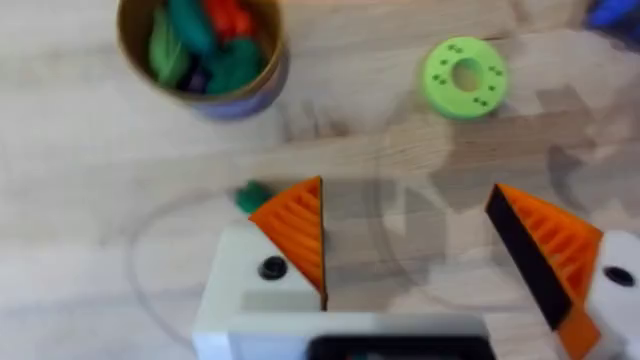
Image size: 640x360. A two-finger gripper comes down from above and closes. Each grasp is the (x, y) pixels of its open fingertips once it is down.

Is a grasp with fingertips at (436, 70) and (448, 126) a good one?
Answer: No

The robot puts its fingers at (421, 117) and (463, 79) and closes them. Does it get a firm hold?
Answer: Yes

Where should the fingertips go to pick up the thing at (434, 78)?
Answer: [[458, 82], [487, 121]]

